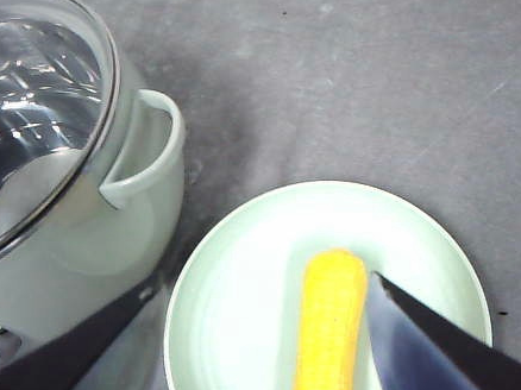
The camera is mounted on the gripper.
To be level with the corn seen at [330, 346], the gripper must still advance 5.3 inches.
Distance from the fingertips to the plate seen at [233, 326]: 9.4 inches.
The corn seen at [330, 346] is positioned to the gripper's right.
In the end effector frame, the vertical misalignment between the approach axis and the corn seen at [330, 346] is 4.9 inches down.
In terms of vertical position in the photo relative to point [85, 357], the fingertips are further up.
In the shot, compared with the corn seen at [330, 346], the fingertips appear higher.
